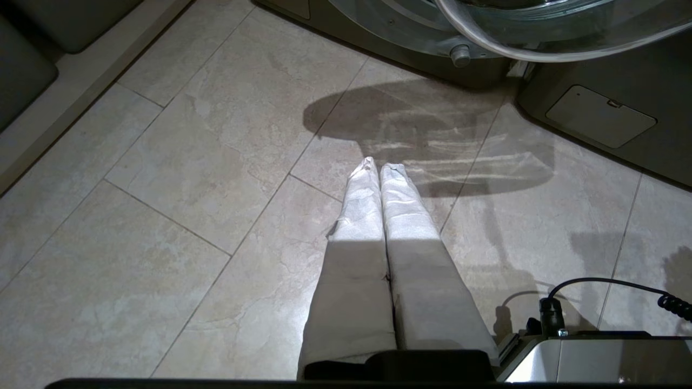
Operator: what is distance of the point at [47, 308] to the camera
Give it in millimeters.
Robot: 648 millimeters
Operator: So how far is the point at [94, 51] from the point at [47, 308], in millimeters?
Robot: 559 millimeters
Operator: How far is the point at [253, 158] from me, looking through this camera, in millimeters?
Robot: 760 millimeters
